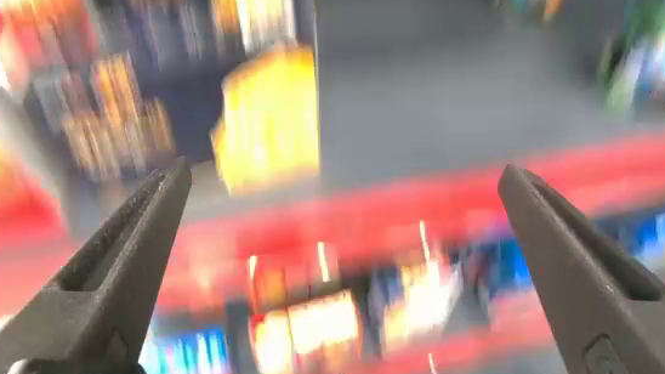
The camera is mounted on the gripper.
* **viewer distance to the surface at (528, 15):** 408mm
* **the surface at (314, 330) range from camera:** 550mm
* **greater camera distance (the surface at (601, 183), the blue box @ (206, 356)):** The blue box @ (206, 356)
